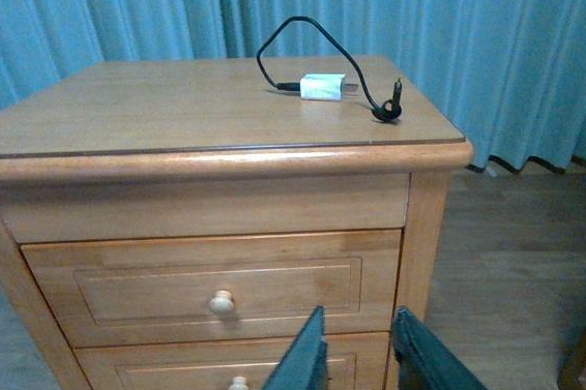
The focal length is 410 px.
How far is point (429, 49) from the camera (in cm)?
125.4
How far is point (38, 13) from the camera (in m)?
1.05
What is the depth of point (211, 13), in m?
1.08
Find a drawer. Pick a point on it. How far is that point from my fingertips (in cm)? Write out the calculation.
Where the fingertips would meet: at (350, 316), depth ~ 10.0 cm
Drawer: at (125, 292), depth ~ 44.5 cm
Ahead = object depth - fingertip depth = 44.5 - 10.0 = 34.5 cm
Right of the fingertips ~ -21.7 cm
Down from the fingertips ~ 5.1 cm
Straight-line distance = sqrt(ahead**2 + right**2 + down**2) = sqrt(34.5**2 + (-21.7)**2 + 5.1**2) = 41.1 cm
